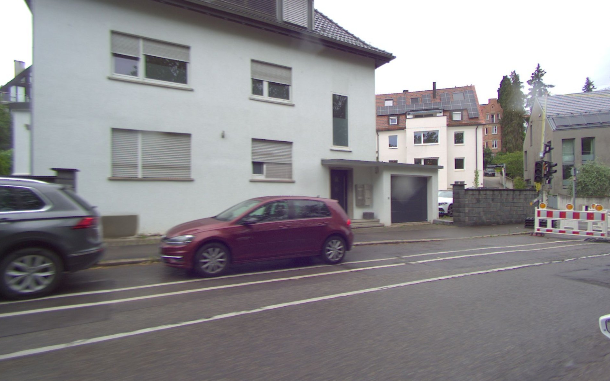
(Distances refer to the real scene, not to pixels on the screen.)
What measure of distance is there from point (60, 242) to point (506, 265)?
8304 millimetres

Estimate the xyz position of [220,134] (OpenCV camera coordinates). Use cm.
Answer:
(-302, -192, 1136)

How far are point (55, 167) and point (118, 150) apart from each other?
1656mm

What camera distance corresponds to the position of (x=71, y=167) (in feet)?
25.6

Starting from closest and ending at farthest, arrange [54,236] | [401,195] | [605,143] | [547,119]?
1. [54,236]
2. [401,195]
3. [605,143]
4. [547,119]

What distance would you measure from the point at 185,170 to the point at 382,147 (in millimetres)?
33001

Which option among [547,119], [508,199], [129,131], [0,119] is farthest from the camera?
[547,119]

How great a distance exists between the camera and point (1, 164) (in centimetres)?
1690

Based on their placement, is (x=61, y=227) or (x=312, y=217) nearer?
(x=61, y=227)

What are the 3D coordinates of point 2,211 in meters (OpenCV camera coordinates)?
(-4.16, 0.28, 4.39)

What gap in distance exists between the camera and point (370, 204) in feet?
48.4

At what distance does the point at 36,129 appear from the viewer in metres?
8.98

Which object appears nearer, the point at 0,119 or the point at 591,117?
the point at 0,119

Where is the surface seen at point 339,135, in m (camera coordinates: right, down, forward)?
(1.52, -2.33, 13.92)

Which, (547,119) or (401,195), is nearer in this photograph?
(401,195)

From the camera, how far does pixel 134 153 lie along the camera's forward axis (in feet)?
33.7

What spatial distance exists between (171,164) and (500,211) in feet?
50.0

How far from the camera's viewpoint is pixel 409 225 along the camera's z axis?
13.9 meters

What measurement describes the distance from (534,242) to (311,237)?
8.08 meters

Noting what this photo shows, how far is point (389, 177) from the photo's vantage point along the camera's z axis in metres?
14.8

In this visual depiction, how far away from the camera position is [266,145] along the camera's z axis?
12448mm

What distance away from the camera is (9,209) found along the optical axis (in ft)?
14.7

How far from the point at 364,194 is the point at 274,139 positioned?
5.01m
